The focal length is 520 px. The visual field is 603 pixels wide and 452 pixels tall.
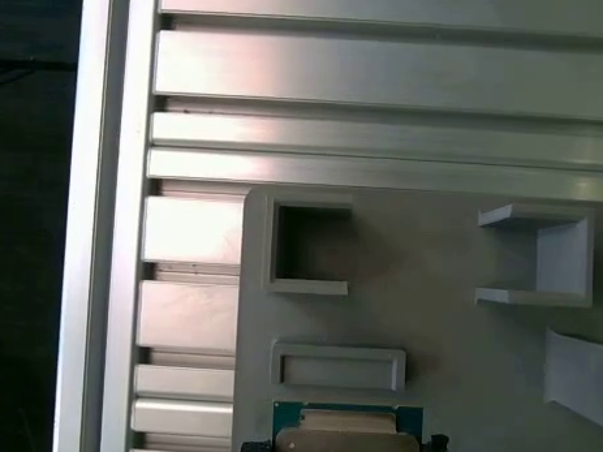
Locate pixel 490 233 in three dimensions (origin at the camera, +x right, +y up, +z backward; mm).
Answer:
(87, -4, -235)

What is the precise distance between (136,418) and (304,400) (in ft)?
0.27

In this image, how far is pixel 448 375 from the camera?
0.23 meters

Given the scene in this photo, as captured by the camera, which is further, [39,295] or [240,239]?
[39,295]

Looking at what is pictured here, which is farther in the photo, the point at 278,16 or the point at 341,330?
the point at 278,16

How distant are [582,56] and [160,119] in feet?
0.67

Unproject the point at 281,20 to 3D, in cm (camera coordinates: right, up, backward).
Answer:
(-0.9, 9.8, -25.3)

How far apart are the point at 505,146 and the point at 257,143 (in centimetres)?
11.8

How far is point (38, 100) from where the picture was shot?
1155 mm

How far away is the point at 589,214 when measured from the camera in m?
0.19

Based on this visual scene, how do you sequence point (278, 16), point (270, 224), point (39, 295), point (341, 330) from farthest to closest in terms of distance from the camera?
1. point (39, 295)
2. point (278, 16)
3. point (341, 330)
4. point (270, 224)

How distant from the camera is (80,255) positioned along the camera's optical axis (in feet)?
0.81

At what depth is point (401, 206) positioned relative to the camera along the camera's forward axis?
0.24m

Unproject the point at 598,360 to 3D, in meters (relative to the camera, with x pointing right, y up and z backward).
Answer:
(0.113, -0.051, -0.191)

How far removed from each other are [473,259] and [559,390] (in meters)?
0.07

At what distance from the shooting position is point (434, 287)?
23.3 centimetres

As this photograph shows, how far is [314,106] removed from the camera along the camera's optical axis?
0.25 m

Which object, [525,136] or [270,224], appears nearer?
[270,224]

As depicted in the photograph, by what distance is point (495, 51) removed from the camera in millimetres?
248

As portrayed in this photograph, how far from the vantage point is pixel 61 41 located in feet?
3.83

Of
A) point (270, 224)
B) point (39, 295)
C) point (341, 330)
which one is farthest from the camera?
point (39, 295)

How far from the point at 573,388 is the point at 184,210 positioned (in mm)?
189

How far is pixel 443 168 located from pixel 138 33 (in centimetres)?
15.9
